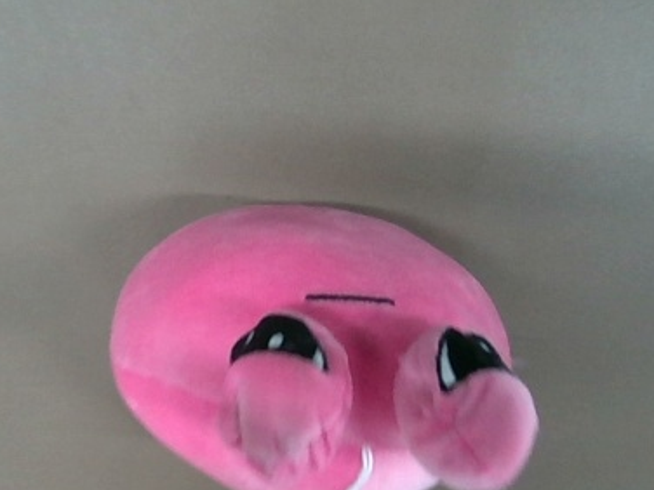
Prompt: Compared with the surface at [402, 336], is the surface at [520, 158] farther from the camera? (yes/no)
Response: Yes.

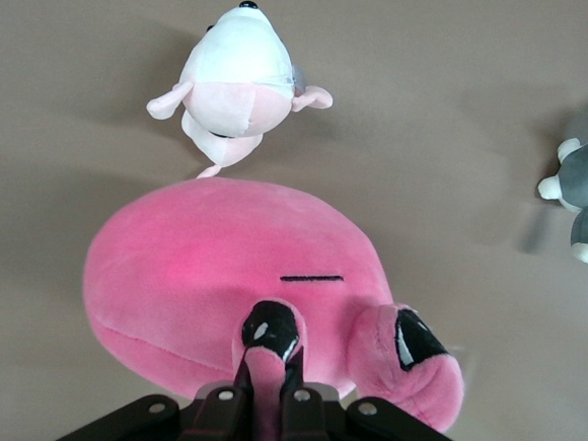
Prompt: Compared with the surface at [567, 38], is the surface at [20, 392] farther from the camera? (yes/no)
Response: No.

